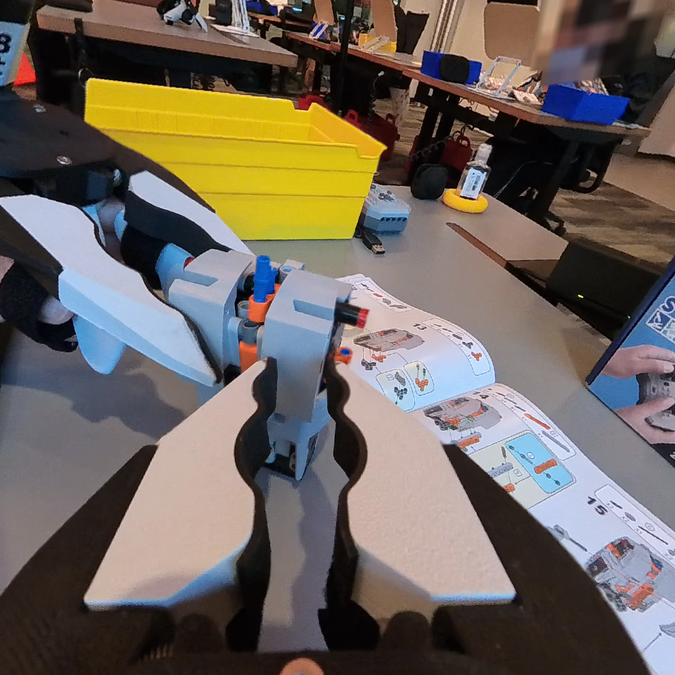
Compute the depth of the spot at pixel [620, 172] in camera coordinates. (Unit: mm) Just the number. -> 5226
What's the depth of the spot at pixel [359, 114] in this frame in mm? Just the number. -> 3703
Let me know the depth of the spot at pixel [103, 7]. (Unit: mm) Just the number. -> 1727
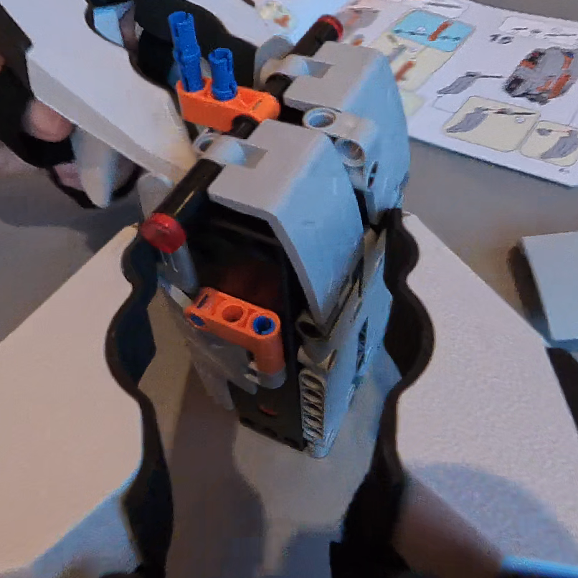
Compute the depth of the spot at pixel [118, 424] in camera coordinates. (Unit: mm) Just the number. -> 79
What's the depth of the spot at pixel [366, 160] in this frame in mm? Just the number. -> 120
Let me know the depth of the spot at pixel [361, 371]. (Unit: mm) Just the number. -> 179
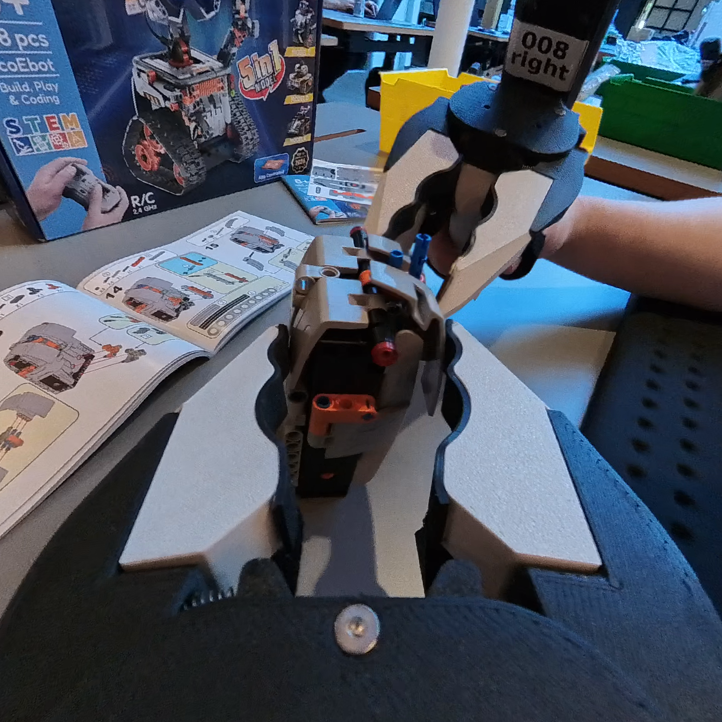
Compute the depth of the spot at pixel [702, 278] in camera coordinates. (Unit: mm) Just the number. -> 299
What's the depth of the spot at pixel [650, 376] in this frame in mm? Just the number. -> 263
Let me know the depth of the spot at pixel [266, 105]. (Unit: mm) Just the number. -> 410
